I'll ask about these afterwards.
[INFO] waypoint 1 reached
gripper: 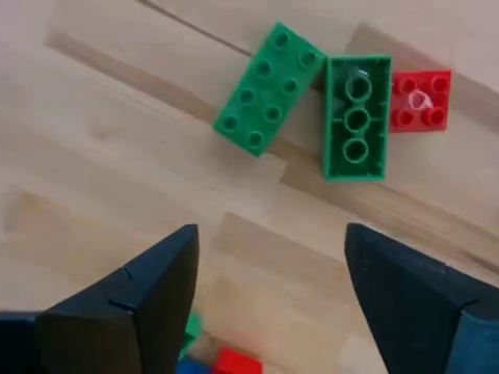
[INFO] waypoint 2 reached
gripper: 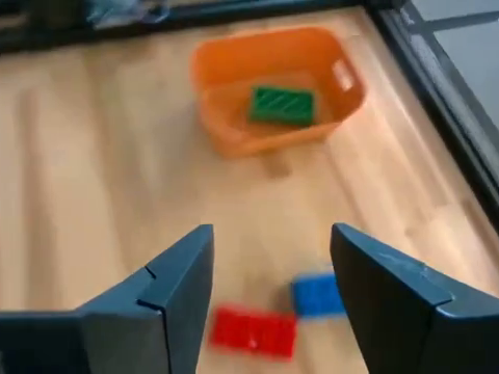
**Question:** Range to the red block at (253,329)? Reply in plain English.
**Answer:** That's 0.255 meters.

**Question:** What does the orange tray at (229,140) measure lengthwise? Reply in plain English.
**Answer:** 0.156 meters or so.

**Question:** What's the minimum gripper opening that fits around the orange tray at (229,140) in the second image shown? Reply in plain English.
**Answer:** 0.109 meters wide.

